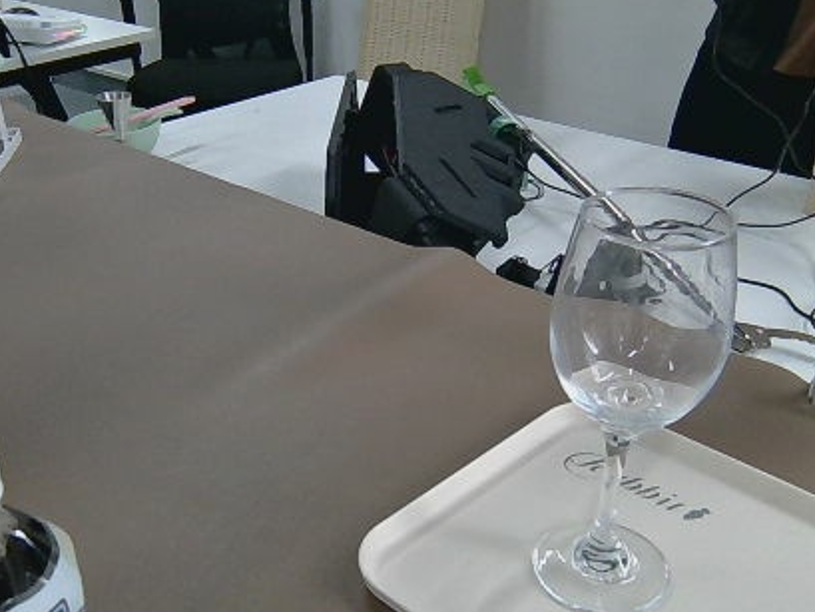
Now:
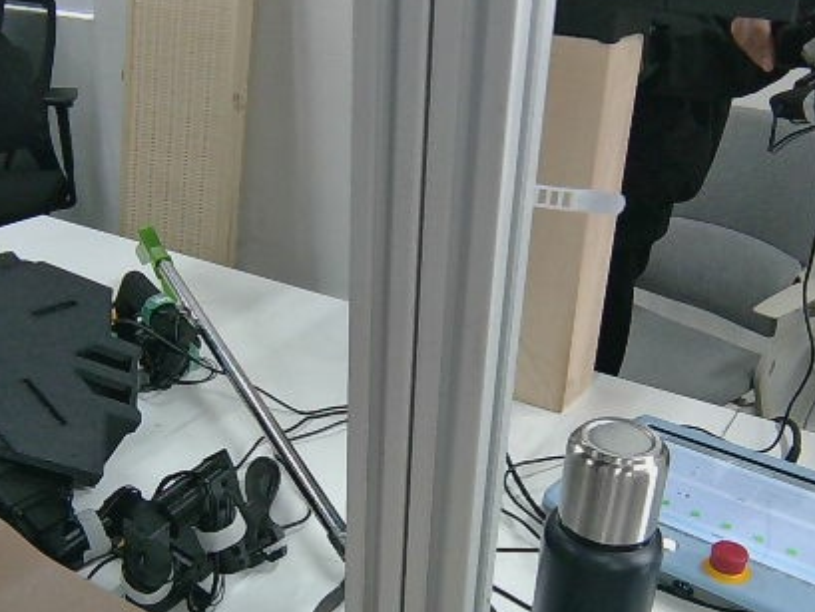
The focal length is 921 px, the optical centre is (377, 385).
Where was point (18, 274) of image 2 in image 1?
[416, 80]
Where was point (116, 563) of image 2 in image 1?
hidden
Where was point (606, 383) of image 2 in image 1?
out of view
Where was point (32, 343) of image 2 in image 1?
[438, 133]
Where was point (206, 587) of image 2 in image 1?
hidden
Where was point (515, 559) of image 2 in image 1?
out of view
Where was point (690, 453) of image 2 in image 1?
out of view
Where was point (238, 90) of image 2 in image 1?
out of view
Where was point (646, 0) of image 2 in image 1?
out of view
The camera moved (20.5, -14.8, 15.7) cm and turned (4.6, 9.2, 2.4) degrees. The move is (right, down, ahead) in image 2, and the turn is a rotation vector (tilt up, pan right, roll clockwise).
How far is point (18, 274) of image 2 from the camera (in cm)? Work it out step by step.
In image 1: (416, 80)
Lens distortion: small
Without the rotation = (416, 80) rotated by (-4.6, -9.2, -2.4) degrees = (257, 160)
Shift in x = 257 - 18 = 239 px
Pixels from centre = 257 - 377 = -120 px
Depth = (focal length × move right - pixels from centre × move ahead) / shift = (921 × 20.5 - (-120) × 15.7) / 239 = (18880.5 - (-1884)) / 239 = 20764.5 / 239 = 86.9 cm
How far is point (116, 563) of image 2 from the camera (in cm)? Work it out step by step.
In image 1: hidden, so can't triangulate
Estimated depth ≈ 77.5 cm
